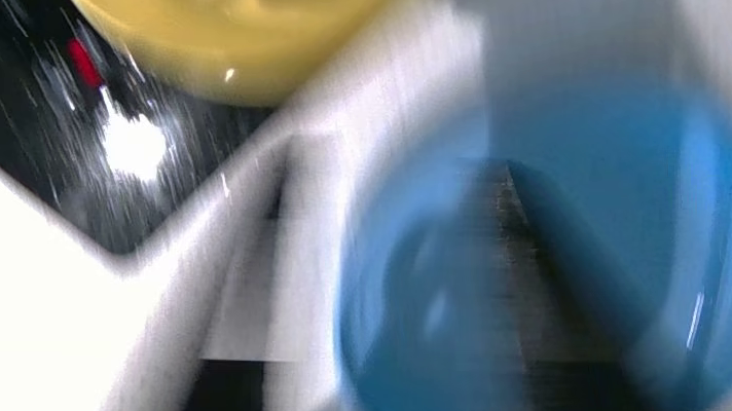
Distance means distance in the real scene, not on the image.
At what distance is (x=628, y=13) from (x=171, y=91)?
0.182 metres

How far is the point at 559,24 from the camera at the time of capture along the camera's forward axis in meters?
0.265

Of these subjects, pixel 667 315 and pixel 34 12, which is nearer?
pixel 34 12

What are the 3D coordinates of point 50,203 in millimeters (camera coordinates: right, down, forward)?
(-124, -1, 255)

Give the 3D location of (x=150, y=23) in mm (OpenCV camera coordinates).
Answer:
(-65, -55, 197)

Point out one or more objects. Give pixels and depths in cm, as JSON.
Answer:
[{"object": "plate", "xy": [673, 246], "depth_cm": 30.9}]

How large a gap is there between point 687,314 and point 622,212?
0.213 ft

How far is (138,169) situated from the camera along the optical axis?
256mm

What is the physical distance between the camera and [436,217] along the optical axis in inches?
11.29

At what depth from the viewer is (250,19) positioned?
8.10 inches

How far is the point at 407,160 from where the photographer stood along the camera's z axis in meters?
0.275

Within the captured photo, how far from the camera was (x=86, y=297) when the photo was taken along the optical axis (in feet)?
0.896

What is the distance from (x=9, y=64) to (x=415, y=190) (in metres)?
0.163

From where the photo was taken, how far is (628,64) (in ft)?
0.909

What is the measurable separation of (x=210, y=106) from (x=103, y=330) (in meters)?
0.109

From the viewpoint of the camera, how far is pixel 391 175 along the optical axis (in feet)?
0.906
